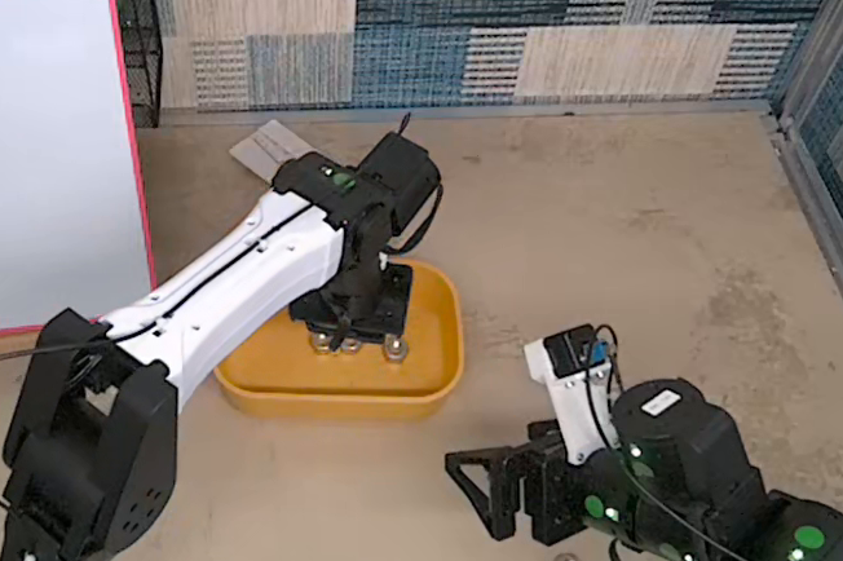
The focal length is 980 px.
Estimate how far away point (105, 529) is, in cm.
56.7
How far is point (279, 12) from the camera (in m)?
1.154
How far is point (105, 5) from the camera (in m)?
0.849
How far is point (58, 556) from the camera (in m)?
0.588
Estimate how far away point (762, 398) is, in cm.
98.2
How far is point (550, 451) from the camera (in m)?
0.692
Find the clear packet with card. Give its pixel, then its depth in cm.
(264, 153), 118.0 cm
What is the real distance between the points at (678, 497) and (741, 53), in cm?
77.5
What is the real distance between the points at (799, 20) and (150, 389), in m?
0.985
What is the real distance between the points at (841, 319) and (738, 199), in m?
0.175
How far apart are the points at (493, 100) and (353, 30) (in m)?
0.219
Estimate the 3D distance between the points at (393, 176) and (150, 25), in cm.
48.9
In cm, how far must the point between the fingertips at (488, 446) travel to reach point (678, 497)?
20.6
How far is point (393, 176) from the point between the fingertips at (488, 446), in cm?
23.3
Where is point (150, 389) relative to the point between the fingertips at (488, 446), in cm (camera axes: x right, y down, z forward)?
-23.9, -9.0, -24.2
